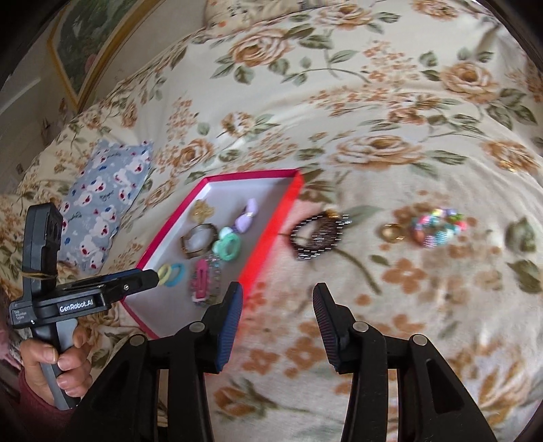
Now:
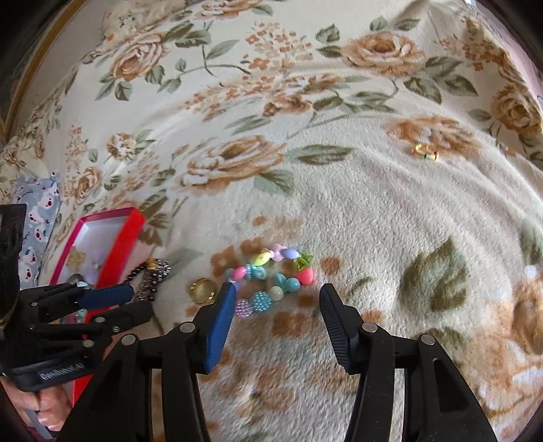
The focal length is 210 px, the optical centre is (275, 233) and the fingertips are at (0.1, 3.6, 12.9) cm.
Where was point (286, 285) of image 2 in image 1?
[453, 229]
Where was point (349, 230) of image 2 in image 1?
[477, 204]
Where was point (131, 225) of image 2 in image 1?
[295, 185]
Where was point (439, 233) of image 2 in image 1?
[520, 212]
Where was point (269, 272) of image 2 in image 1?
[440, 222]
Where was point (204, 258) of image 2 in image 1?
[386, 212]
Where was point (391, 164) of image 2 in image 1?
[490, 171]
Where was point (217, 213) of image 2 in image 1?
[387, 184]
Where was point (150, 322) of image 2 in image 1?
[340, 258]
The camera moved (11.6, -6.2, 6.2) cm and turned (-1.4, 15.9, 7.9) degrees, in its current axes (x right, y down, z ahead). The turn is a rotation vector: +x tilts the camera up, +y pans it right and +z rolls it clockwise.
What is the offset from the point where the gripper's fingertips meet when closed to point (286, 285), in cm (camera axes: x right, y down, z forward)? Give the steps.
Match in image 1: (453, 229)
Lens distortion: too large to triangulate
Depth by eye ≈ 12.9 cm
Right of the camera = (x - centre x) · depth / focal length = (286 - 275) · 12.9 / 210 = 0.7 cm
Down from the camera = (y - centre y) · depth / focal length = (285 - 233) · 12.9 / 210 = 3.2 cm
Offset = (right, down, depth) - fingertips = (0.7, 3.2, 12.9) - (0.1, 3.6, 12.9) = (0.6, -0.4, 0.0) cm
Would the fingertips close on that exact spot? yes
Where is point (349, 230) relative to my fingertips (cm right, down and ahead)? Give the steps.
Match in image 1: (477, 204)
Lens distortion: too large to triangulate
Depth by eye ≈ 14.0 cm
Right of the camera ≈ 5.2 cm
Down from the camera ≈ -0.2 cm
Offset = (right, down, depth) - fingertips = (5.2, -0.2, 14.0) - (0.1, 3.6, 12.9) = (5.1, -3.8, 1.1) cm
Would the fingertips close on that exact spot? no
